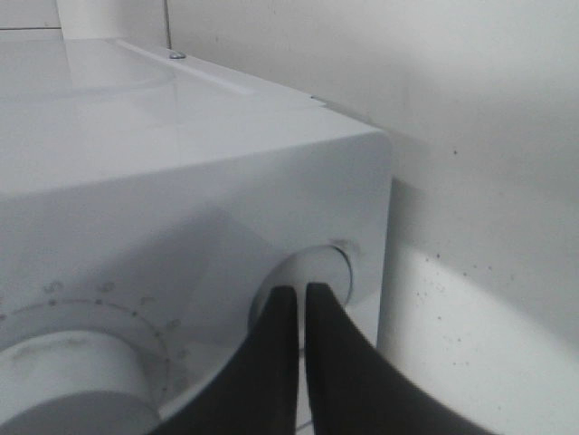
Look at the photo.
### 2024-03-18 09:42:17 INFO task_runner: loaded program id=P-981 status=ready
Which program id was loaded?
The loaded program id was P-981.

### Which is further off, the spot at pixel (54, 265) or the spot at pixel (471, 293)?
spot at pixel (471, 293)

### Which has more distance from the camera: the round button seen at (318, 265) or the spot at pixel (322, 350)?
round button seen at (318, 265)

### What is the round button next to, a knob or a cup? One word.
Knob

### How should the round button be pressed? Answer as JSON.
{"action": "push", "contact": "center of the button", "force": "gentle", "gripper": "closed"}

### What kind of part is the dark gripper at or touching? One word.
Button

